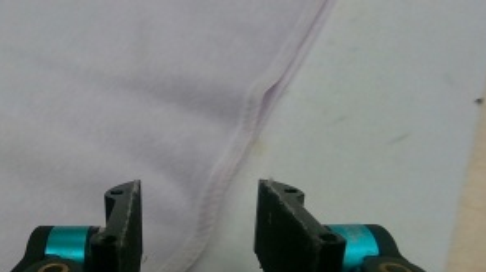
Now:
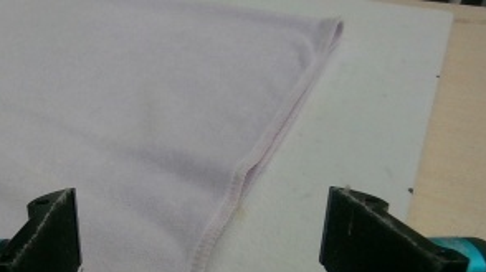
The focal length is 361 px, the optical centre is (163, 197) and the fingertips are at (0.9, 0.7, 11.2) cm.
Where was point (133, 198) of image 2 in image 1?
[124, 138]
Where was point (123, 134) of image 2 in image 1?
[110, 61]
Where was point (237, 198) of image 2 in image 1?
[252, 128]
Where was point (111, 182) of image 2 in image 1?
[99, 120]
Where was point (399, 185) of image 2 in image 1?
[463, 96]
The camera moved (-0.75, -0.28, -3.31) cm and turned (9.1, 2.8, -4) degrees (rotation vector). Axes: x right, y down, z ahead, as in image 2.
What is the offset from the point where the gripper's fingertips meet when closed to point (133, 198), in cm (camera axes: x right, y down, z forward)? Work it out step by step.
In image 1: (124, 138)
Lens distortion: small
Corrected for the turn = (124, 138) rotated by (-9.1, -2.8, 4) degrees = (109, 192)
Disparity in x = 109 - 133 = -24 px
Pixels from centre = 109 - 163 = -54 px
Depth = (focal length * move right - pixels from centre * move ahead) / disparity = (361 * (-0.75) - (-54) * (-3.31)) / (-24) = (-270.75 - 178.74) / (-24) = -449.49 / (-24) = 18.7 cm
Right of the camera = (x - centre x) * depth / focal length = (133 - 163) * 18.7 / 361 = -1.6 cm
Down from the camera = (y - centre y) * depth / focal length = (198 - 197) * 18.7 / 361 = 0.1 cm
Offset = (right, down, depth) - fingertips = (-1.6, 0.1, 18.7) - (0.9, 0.7, 11.2) = (-2.5, -0.6, 7.5) cm
Between the fingers? no
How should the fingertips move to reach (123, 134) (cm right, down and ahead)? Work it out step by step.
In image 1: (110, 61)
Lens distortion: small
Corrected for the turn = (110, 61) rotated by (-9.1, -2.8, 4) degrees = (102, 119)
Disparity in x = 102 - 123 = -21 px
Pixels from centre = 102 - 163 = -61 px
Depth = (focal length * move right - pixels from centre * move ahead) / disparity = (361 * (-0.75) - (-61) * (-3.31)) / (-21) = (-270.75 - 201.91) / (-21) = -472.66 / (-21) = 22.5 cm
Right of the camera = (x - centre x) * depth / focal length = (123 - 163) * 22.5 / 361 = -2.5 cm
Down from the camera = (y - centre y) * depth / focal length = (134 - 197) * 22.5 / 361 = -3.9 cm
Offset = (right, down, depth) - fingertips = (-2.5, -3.9, 22.5) - (0.9, 0.7, 11.2) = (-3.4, -4.6, 11.3) cm
Between the fingers? no
